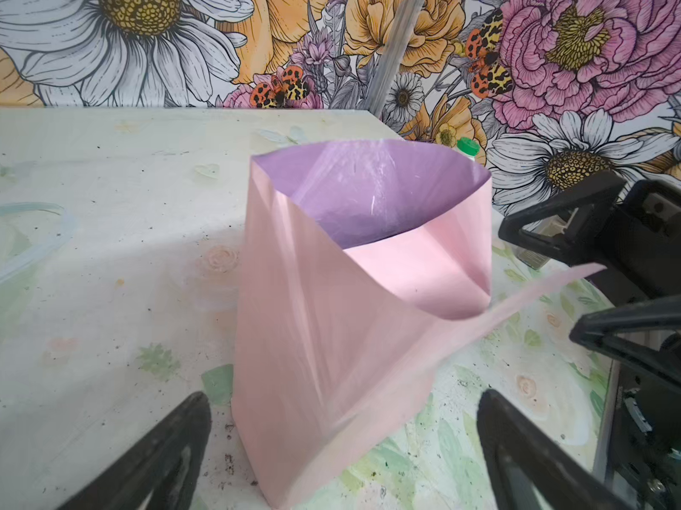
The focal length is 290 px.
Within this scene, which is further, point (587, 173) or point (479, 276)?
point (587, 173)

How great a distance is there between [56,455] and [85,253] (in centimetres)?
16.0

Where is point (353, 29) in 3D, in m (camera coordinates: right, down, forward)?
(0.031, -0.491, 0.651)

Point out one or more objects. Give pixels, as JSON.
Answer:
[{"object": "paper", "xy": [336, 330]}]

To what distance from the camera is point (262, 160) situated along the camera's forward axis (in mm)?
109

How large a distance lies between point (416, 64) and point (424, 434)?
788 millimetres

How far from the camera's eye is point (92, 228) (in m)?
0.290

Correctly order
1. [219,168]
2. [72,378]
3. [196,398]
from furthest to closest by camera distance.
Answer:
[219,168]
[72,378]
[196,398]

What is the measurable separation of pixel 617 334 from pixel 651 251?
3.23 inches

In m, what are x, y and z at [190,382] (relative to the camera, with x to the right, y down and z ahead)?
(-0.116, 0.092, 0.229)

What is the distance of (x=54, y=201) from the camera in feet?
0.975

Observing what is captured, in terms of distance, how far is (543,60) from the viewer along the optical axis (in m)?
0.551

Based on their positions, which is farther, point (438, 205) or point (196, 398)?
point (438, 205)

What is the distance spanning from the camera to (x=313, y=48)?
621mm

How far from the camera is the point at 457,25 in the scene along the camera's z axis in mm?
640

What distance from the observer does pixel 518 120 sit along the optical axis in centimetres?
61.1

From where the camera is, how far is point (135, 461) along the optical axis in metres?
0.068

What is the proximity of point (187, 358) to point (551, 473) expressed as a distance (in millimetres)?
248
